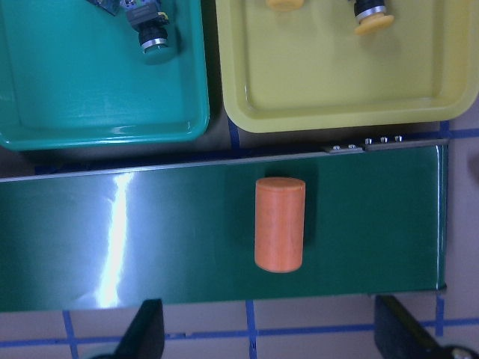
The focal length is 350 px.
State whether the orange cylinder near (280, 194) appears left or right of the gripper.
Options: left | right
right
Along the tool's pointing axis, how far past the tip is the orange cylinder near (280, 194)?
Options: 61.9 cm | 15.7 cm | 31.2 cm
15.7 cm
